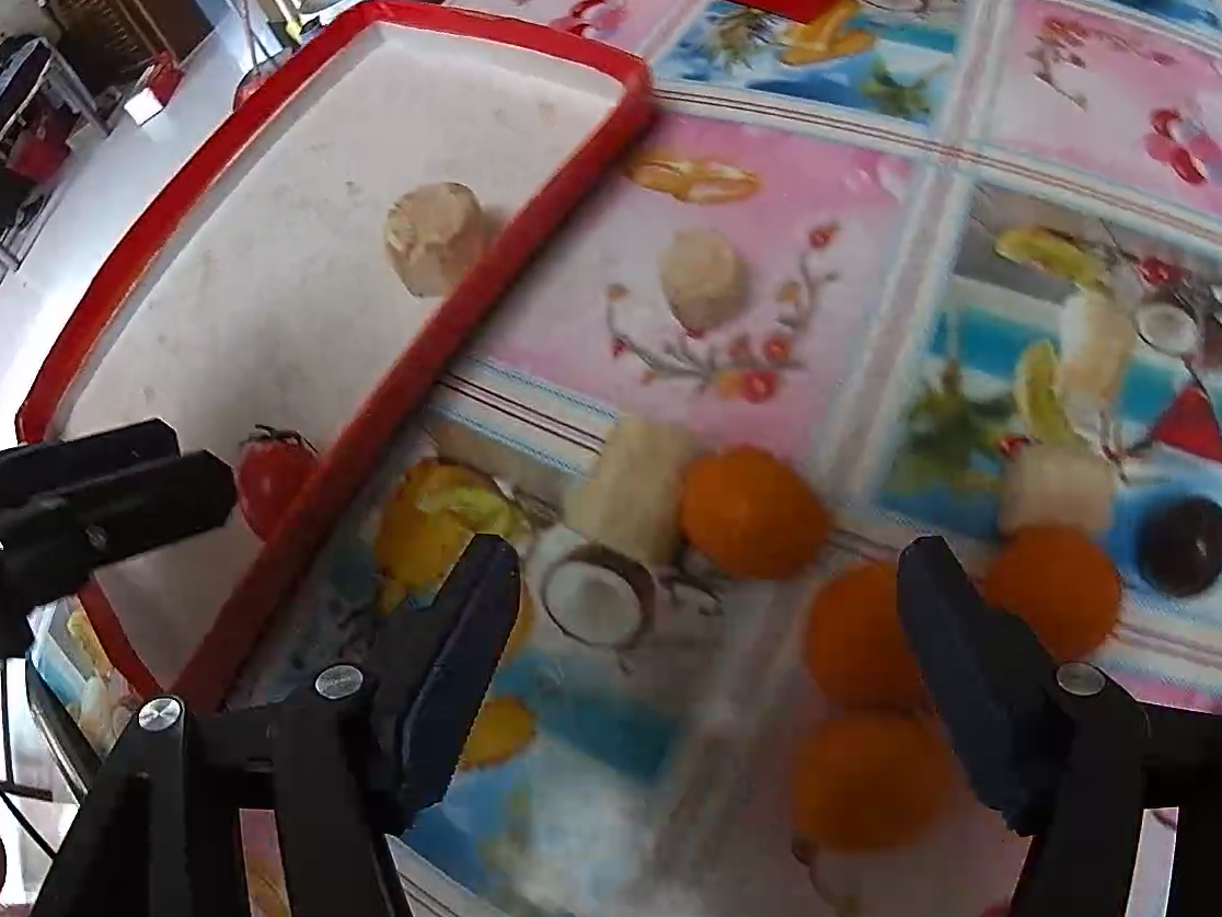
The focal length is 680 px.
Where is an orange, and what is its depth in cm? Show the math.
Pixel: (750, 513)
Edge pixels: (692, 464), (807, 563)
Size in pixels = √((807 - 692)² + (563 - 464)²) = 152 px
Actual size ≈ 3.7 cm
Distance from the camera = focal length · actual size / size in pixels = 680 · 3.7 / 152 = 16.6 cm
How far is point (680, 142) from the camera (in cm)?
25.7
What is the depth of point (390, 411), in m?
0.20
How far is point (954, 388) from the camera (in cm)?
19.1
